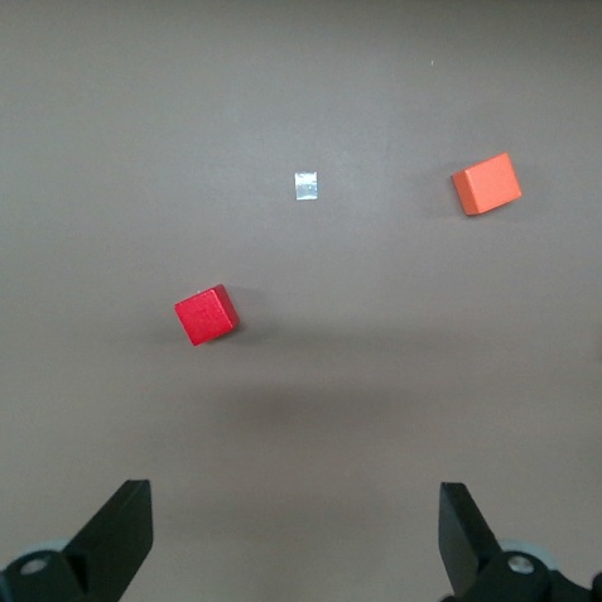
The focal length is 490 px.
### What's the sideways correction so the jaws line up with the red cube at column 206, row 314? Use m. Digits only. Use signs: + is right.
-0.118

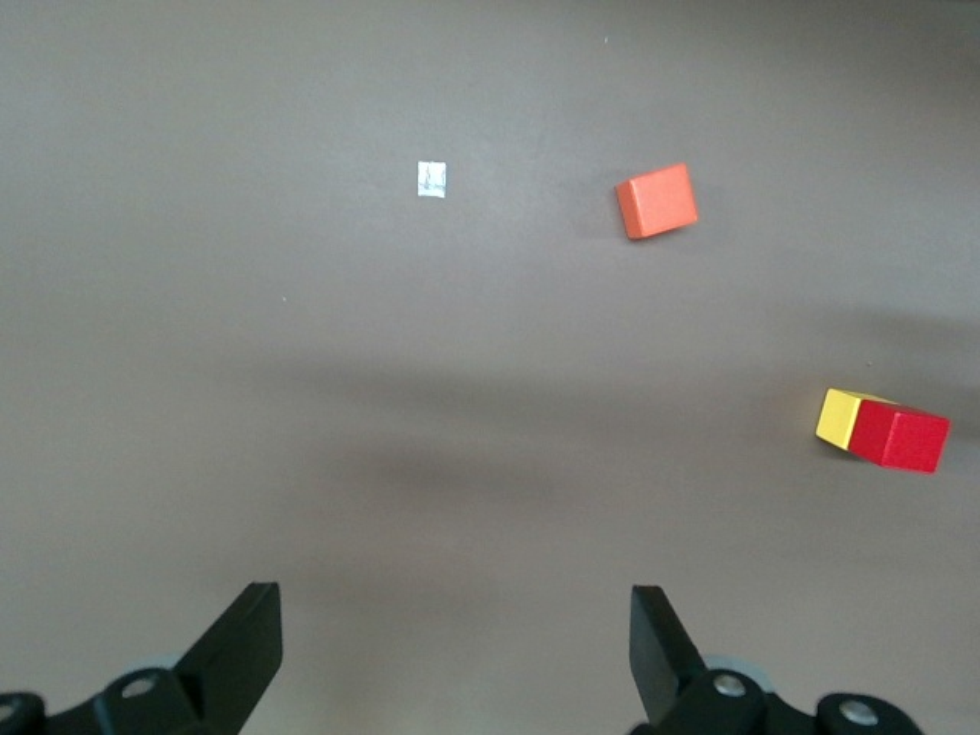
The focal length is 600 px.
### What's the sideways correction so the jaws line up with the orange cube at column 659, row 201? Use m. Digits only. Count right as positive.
0.147

